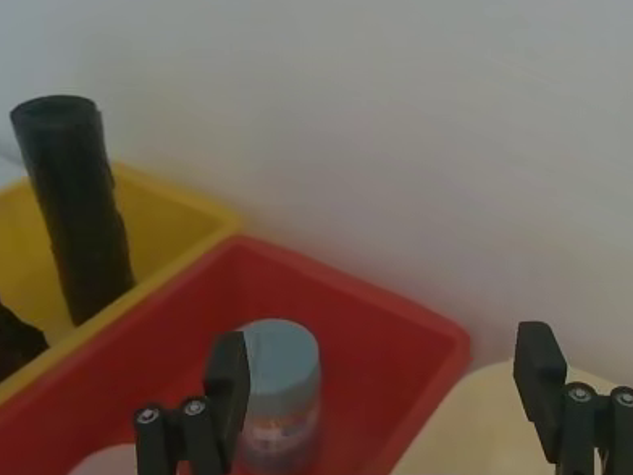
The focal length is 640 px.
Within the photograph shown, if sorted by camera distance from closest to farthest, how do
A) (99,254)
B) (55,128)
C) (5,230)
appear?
1. (55,128)
2. (99,254)
3. (5,230)

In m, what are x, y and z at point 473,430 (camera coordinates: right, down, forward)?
(0.084, 0.103, 0.334)

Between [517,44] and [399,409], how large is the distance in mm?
221

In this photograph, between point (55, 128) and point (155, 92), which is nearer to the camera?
point (55, 128)

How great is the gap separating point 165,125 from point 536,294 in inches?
12.07

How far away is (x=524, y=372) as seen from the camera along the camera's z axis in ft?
0.54

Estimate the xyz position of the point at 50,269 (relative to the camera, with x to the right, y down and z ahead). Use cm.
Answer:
(-20.2, 2.4, 49.6)

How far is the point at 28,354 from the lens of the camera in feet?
1.26

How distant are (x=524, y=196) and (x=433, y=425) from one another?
0.13 metres

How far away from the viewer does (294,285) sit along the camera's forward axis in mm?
407

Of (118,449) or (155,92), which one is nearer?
(118,449)

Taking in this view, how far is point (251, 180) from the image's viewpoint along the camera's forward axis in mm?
472

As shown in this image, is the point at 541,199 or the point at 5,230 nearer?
the point at 541,199

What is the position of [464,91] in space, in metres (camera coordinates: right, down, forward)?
(0.079, -0.078, 0.332)

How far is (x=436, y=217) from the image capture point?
384 mm

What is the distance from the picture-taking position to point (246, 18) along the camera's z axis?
1.314ft

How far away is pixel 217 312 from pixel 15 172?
0.34m

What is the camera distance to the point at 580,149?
30.6cm

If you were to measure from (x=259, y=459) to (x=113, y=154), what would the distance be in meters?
0.33

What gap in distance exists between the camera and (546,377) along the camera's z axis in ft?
0.51

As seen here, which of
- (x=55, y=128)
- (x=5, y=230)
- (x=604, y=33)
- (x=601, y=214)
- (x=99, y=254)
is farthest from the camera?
(x=5, y=230)

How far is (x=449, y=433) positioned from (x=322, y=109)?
0.681ft

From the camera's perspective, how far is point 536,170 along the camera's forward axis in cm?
32.7
